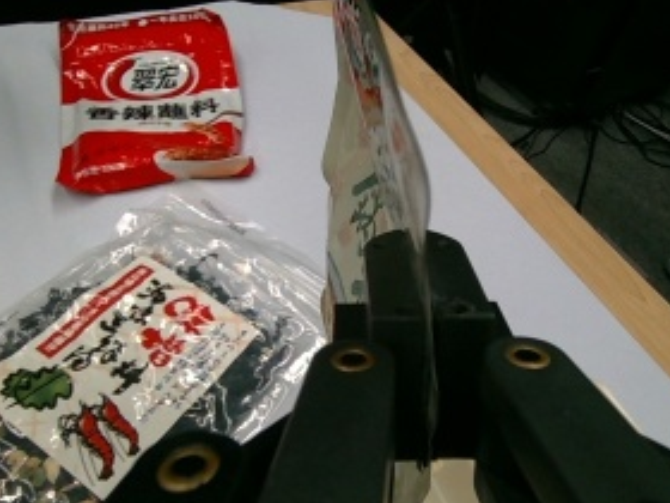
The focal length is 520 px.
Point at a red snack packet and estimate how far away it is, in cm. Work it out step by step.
Location: (149, 82)
Edge pixels: (64, 108), (238, 92)
Size in the image = sqrt((238 - 64)^2 + (108 - 92)^2) = 175 px
Physical size ≈ 15.1 cm
Distance = focal length * physical size / size in the image = 520 * 15.1 / 175 = 44.9 cm
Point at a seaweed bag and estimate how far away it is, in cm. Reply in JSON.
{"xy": [163, 341], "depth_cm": 30.7}
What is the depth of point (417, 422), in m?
0.078
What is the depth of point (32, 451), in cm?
25.4
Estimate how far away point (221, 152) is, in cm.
42.1
